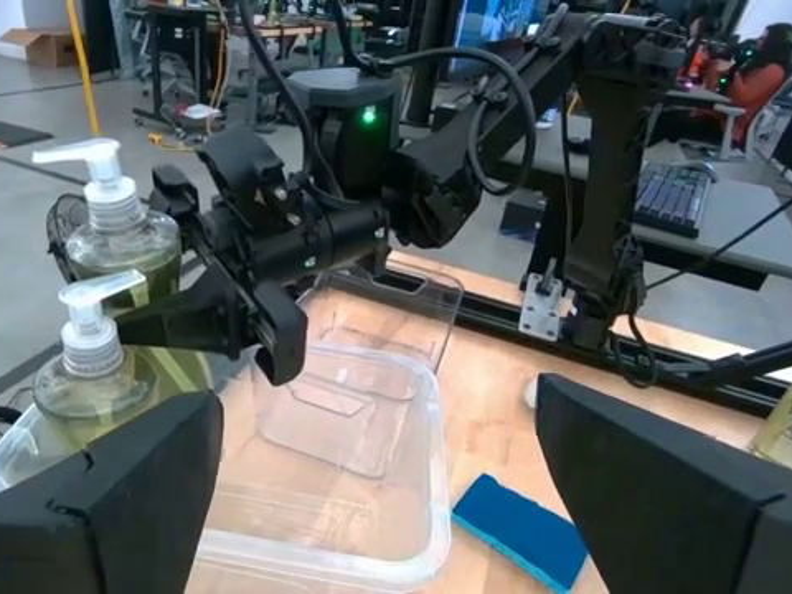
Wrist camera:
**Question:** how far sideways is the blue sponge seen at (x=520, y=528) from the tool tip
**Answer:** right by 15.5 centimetres

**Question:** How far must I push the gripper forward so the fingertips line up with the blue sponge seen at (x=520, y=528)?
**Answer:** about 26.0 centimetres

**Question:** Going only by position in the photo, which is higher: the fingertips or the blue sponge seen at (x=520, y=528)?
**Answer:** the fingertips

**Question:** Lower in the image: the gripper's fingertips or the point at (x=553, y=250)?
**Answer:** the gripper's fingertips

